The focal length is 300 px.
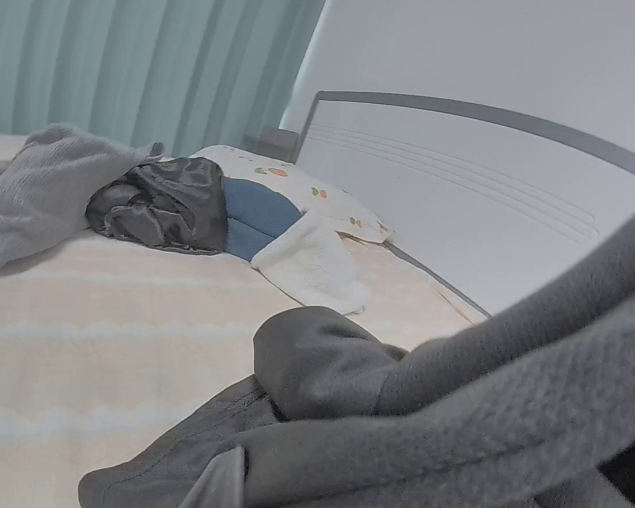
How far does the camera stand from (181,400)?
14.9cm

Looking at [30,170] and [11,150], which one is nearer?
[30,170]

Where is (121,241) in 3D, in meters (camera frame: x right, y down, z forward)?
(-0.223, -0.022, 0.297)

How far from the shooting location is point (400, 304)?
0.493 m

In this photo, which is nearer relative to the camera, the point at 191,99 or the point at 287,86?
the point at 191,99

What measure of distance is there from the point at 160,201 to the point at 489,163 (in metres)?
0.692

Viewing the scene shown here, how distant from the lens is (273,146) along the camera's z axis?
1.366m

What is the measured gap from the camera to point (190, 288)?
26.7 cm

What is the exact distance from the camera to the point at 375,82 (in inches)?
40.24

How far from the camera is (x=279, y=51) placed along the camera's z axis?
4.587 ft

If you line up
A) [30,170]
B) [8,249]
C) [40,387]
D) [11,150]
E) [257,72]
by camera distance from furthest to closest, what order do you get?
[257,72]
[11,150]
[30,170]
[8,249]
[40,387]

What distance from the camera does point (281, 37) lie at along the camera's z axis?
1366 mm

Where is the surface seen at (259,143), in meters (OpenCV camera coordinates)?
(-0.268, -0.558, 1.450)

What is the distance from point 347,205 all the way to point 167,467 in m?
0.738

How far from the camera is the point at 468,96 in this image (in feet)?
2.407

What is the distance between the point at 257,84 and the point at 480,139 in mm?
1155

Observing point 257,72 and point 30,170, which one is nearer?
point 30,170

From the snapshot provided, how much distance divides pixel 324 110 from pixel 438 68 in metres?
0.501

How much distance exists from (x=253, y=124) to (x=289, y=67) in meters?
0.349

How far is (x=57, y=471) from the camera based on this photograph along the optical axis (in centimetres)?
7.5

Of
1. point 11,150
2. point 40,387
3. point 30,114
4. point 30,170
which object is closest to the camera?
point 40,387

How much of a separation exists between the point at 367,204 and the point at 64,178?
0.816 meters

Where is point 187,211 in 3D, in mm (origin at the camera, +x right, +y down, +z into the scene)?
(-147, -53, 324)
